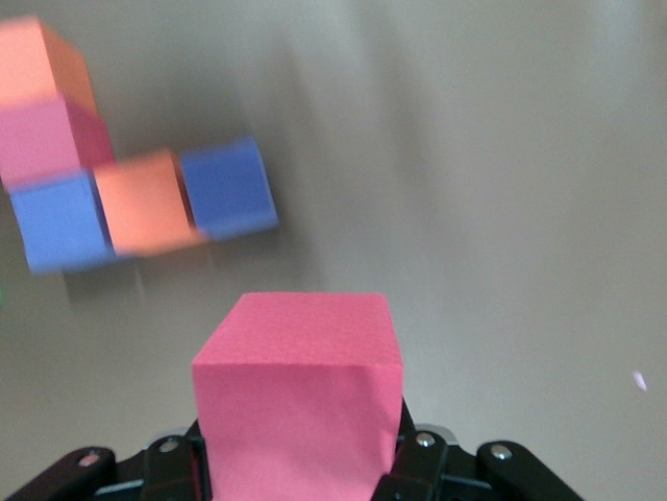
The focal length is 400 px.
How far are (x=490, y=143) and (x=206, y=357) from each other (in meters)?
0.346

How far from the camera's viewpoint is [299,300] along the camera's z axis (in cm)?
16.0

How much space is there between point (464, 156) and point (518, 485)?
32.6cm

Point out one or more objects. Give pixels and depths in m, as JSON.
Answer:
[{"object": "red block", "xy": [296, 396], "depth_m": 0.111}]

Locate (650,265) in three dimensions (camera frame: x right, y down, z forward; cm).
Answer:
(30.0, 1.3, 38.0)

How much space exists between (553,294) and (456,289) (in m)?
0.093

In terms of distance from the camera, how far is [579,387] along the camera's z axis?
14.76 inches

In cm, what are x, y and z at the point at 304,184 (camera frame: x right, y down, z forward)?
(-2.8, -6.2, 36.9)

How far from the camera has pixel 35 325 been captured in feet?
1.164

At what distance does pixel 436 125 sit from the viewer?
37.4 cm

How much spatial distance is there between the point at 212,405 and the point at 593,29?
0.462 metres

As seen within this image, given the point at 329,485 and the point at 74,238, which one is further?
the point at 74,238

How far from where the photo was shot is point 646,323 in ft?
1.243

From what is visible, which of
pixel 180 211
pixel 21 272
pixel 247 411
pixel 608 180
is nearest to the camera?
pixel 247 411

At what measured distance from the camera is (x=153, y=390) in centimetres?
35.8

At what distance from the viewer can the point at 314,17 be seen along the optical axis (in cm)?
37.2

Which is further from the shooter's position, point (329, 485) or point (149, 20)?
point (149, 20)

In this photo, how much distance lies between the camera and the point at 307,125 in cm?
37.0
